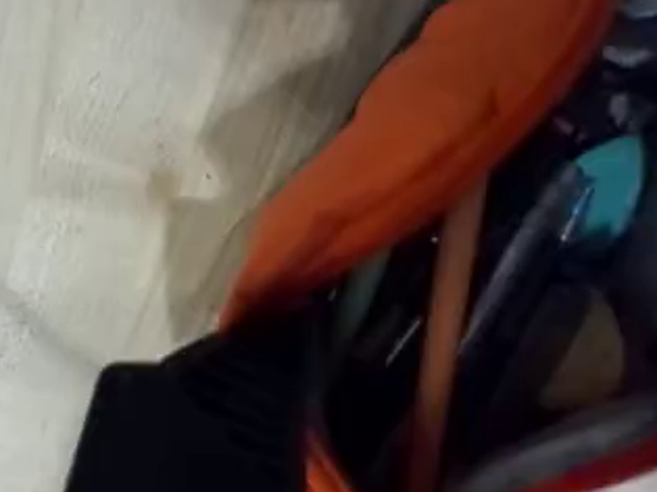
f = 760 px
Looking through the camera, the spot at pixel (547,390) is about 23.0 cm away.
As the crow flies, the spot at pixel (566,282) to the spot at pixel (5,380) is 19.2 cm.
Taking depth into account, the spot at pixel (526,351) and the spot at pixel (126,247) are 13.4 cm apart.
The spot at pixel (69,459) and the spot at pixel (94,186) sit about 10.2 cm from each other.
Along the camera's viewing axis, the spot at pixel (126,247) is 25.5 cm out.
The depth of the spot at pixel (566,282) is 22.7 cm.
From where the picture was taken, the spot at pixel (69,459) is about 27.2 cm away.
In this photo, of the spot at pixel (5,380) and the spot at pixel (526,351), the more distant one is the spot at pixel (5,380).
